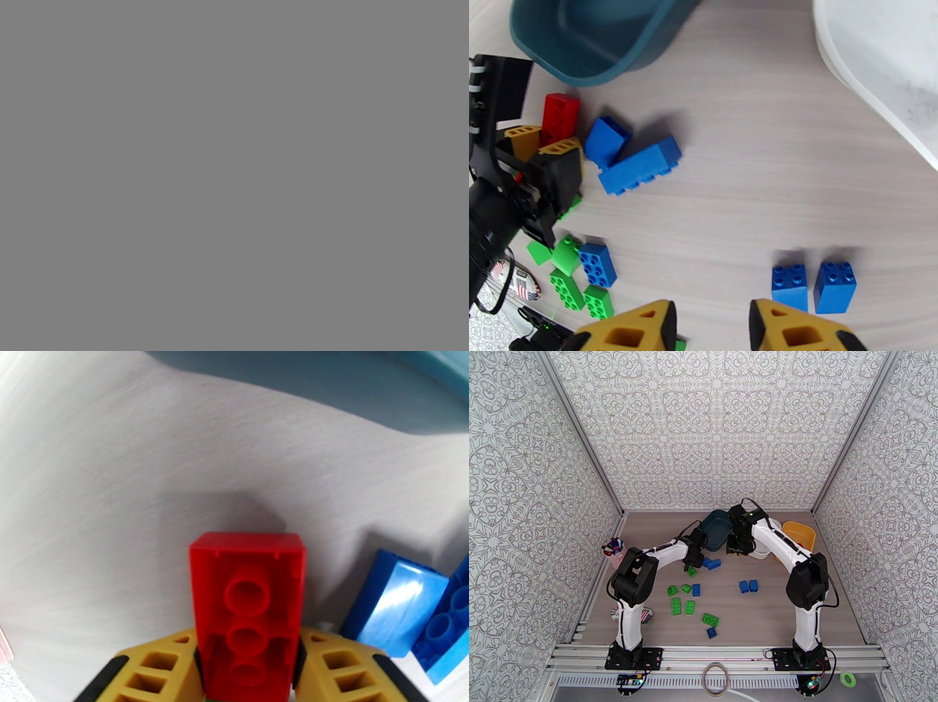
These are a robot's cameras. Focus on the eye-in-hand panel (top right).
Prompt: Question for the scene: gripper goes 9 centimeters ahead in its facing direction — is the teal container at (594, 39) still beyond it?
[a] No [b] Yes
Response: b

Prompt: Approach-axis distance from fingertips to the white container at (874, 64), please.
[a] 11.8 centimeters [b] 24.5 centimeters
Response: a

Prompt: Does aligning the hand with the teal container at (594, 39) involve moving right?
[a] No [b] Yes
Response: a

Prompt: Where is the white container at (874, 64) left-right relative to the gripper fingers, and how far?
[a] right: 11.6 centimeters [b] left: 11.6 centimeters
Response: a

